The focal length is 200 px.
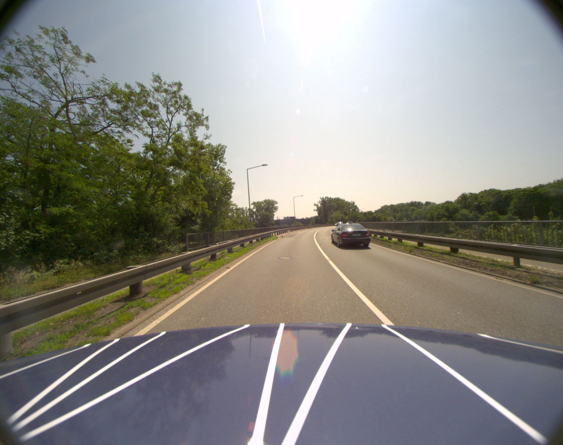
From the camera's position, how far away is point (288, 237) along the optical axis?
22.5m

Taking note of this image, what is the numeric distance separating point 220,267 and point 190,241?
539 centimetres

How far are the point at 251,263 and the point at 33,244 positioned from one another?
20.9ft

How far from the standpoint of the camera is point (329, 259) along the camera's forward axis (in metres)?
9.01

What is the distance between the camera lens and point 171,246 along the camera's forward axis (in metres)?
11.8

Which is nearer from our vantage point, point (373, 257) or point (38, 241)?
point (38, 241)

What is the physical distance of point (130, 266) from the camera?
7.71m

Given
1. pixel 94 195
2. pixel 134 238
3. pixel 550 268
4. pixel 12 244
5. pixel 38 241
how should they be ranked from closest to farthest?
1. pixel 550 268
2. pixel 12 244
3. pixel 38 241
4. pixel 94 195
5. pixel 134 238

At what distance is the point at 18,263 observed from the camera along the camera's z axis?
5282 mm

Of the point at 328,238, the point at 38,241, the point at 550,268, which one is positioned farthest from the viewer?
the point at 328,238

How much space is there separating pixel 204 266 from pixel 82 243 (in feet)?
14.8

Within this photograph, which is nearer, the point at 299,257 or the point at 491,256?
the point at 491,256

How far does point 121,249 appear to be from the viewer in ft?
26.4

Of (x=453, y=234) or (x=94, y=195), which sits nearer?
(x=94, y=195)

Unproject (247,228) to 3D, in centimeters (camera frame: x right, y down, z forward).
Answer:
(-463, 49, 2602)

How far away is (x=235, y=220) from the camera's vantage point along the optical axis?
24.1 meters

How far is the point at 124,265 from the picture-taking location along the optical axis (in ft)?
25.0

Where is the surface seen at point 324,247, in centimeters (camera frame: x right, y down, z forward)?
(282, 150, 1323)

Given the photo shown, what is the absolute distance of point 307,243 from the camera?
16086mm

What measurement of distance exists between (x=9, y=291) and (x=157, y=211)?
683 centimetres

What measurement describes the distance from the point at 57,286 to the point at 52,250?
5.65ft

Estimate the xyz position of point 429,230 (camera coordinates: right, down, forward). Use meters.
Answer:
(9.50, 0.40, 12.81)

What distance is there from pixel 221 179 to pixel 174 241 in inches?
281
